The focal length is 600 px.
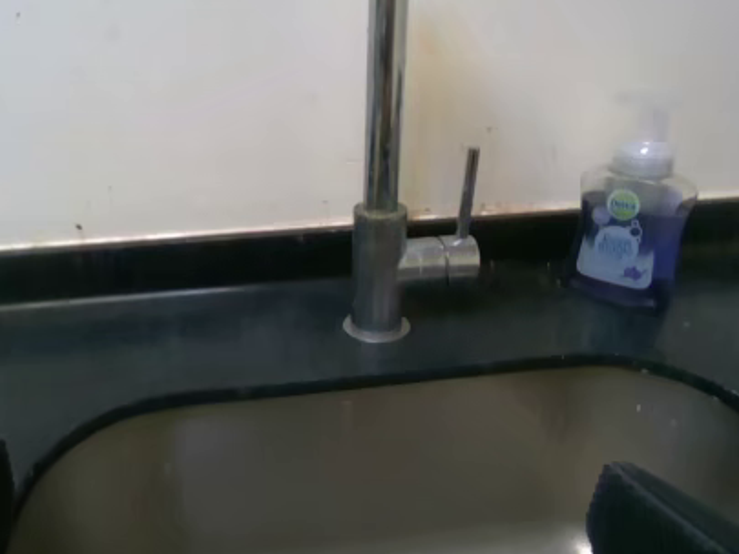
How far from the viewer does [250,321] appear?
0.389 m

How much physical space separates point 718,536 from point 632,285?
14.33 inches

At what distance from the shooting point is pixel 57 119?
41.2cm

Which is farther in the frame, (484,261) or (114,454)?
(484,261)

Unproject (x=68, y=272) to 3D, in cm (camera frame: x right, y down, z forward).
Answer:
(-22.2, -0.3, 41.7)

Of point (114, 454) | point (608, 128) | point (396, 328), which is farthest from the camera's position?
point (608, 128)

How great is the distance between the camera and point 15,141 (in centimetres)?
41.0

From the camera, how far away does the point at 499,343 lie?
0.371 meters

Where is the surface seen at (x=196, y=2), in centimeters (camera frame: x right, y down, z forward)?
(-11.8, -18.6, 39.0)

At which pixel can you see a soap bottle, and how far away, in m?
(632,221), 0.400 m

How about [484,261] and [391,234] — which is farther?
[484,261]

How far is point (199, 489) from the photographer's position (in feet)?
0.946

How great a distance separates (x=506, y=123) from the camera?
1.512 feet

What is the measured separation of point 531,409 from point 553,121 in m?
0.239

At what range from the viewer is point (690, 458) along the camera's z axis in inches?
12.64

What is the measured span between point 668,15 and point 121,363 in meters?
0.451

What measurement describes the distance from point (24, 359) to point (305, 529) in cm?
20.9

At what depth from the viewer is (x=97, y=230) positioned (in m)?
0.445

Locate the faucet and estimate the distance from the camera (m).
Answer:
[385, 139], 0.343 m
